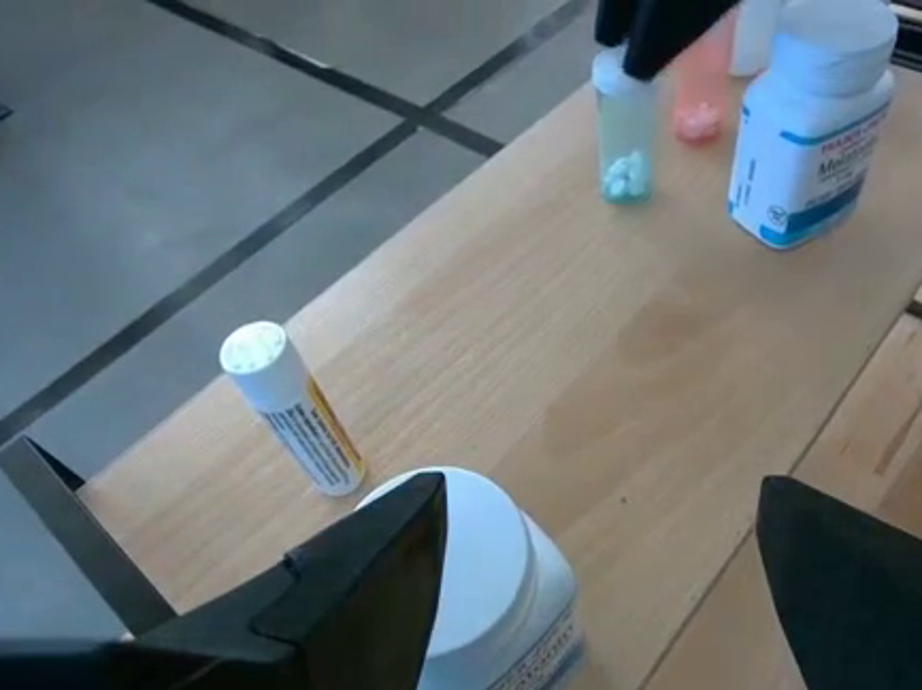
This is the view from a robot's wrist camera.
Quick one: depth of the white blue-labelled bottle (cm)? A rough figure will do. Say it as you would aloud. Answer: Twelve centimetres
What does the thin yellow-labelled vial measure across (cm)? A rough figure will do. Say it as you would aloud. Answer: Two centimetres
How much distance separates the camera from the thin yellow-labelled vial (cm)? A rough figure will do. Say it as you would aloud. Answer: Twenty centimetres
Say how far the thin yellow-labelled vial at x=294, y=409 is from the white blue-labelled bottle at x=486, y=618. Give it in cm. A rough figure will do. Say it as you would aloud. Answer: Ten centimetres
